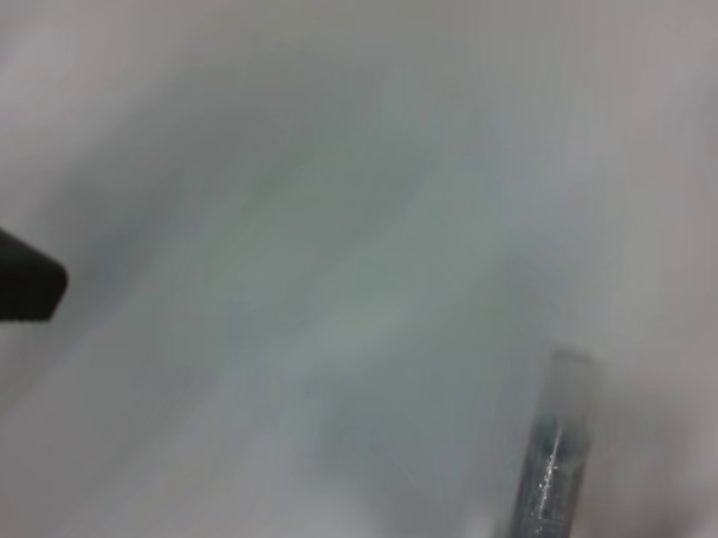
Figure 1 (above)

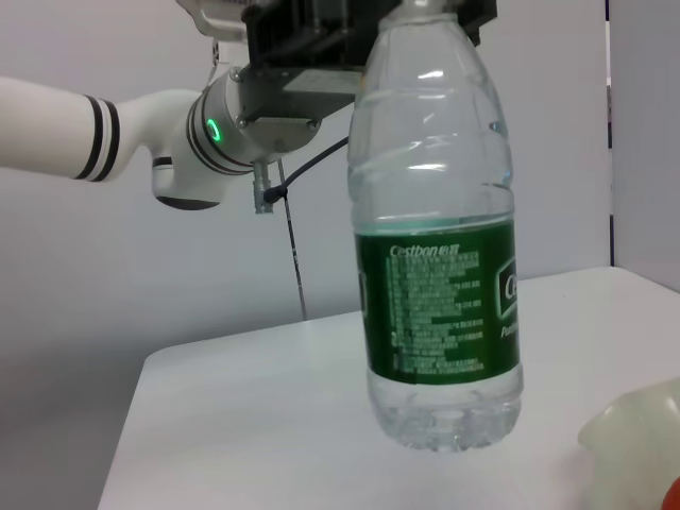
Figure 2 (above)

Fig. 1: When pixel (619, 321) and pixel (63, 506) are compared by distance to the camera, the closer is pixel (619, 321).
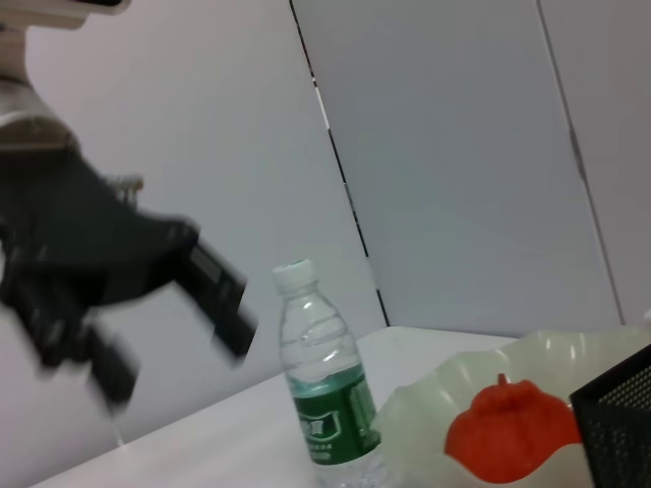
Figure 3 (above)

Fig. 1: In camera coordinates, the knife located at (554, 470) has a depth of 0.18 metres.
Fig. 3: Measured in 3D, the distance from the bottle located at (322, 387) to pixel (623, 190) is 0.32 metres.
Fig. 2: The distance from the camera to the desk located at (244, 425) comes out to 0.57 metres.
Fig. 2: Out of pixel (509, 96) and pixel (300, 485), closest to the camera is pixel (300, 485).
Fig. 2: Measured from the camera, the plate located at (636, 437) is 0.42 metres away.
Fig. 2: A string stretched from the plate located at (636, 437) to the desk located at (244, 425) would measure 0.32 metres.
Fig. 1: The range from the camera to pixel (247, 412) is 0.21 metres.
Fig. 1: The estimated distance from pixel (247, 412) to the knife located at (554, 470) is 0.09 metres.
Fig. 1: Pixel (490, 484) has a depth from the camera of 0.19 metres.
